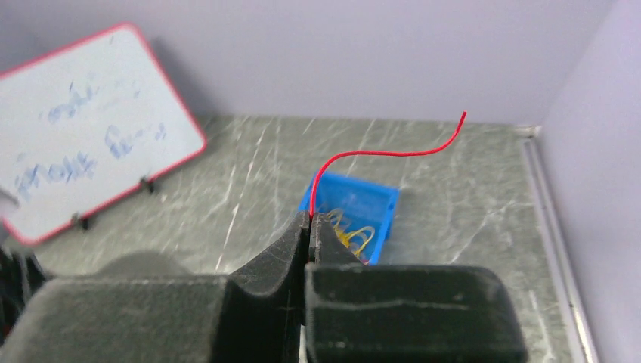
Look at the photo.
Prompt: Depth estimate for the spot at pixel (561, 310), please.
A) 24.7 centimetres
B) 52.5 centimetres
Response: B

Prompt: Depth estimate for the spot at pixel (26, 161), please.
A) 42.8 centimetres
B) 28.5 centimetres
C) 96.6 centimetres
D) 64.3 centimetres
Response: D

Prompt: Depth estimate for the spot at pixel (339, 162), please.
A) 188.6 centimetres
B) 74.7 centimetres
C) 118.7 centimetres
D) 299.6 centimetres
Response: B

